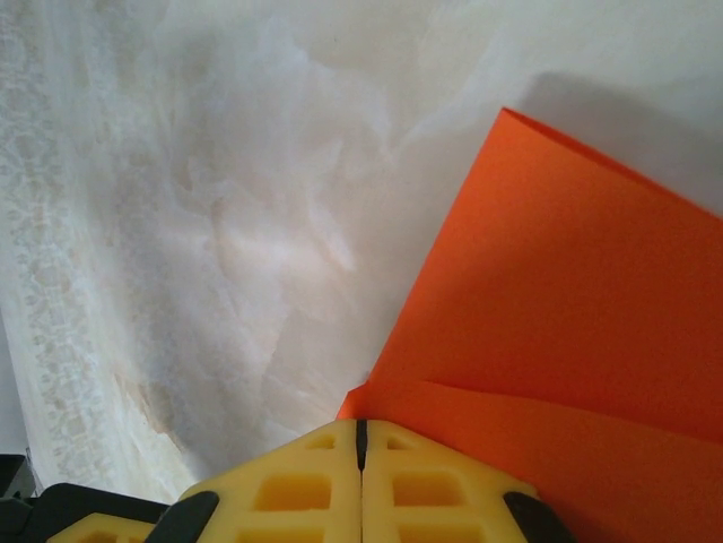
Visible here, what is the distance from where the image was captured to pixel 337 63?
8.3 centimetres

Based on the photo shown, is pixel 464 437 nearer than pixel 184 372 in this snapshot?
Yes

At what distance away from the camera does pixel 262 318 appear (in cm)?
11.8

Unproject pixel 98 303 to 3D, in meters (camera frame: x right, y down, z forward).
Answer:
(-0.137, 0.014, 0.230)

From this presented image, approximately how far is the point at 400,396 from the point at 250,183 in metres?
0.064

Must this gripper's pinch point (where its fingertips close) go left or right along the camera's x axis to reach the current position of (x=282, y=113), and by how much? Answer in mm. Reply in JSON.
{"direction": "left", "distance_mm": 18}

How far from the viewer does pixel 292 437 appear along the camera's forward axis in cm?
11.8

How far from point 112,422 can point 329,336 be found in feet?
0.712

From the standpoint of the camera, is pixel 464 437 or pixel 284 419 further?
pixel 284 419

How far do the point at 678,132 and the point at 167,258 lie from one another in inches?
5.87

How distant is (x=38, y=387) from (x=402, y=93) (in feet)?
1.700

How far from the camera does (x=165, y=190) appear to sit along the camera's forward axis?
14.7 cm

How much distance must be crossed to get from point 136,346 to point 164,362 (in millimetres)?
32

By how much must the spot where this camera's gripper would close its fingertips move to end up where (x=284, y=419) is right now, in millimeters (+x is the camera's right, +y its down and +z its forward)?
(-22, 3, 26)

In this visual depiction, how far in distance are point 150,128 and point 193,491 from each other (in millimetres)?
123

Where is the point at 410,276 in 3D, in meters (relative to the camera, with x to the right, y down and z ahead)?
(0.009, 0.000, 0.080)

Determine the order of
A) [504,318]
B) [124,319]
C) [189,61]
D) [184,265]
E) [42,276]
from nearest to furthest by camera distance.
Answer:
1. [504,318]
2. [189,61]
3. [184,265]
4. [124,319]
5. [42,276]

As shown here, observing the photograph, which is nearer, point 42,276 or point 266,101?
point 266,101

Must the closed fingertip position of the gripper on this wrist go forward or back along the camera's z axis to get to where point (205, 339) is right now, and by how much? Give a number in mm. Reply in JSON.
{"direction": "forward", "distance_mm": 52}

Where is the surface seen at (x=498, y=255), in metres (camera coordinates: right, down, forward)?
(0.020, -0.003, 0.064)

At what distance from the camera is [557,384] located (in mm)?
61

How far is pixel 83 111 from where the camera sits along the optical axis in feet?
0.636

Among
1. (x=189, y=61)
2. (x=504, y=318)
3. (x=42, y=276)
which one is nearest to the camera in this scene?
(x=504, y=318)

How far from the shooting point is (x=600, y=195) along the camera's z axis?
5.3 centimetres

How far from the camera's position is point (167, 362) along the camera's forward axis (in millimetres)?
174

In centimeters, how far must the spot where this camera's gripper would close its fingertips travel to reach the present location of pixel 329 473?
2.5

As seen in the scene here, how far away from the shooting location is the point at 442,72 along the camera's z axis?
68 millimetres
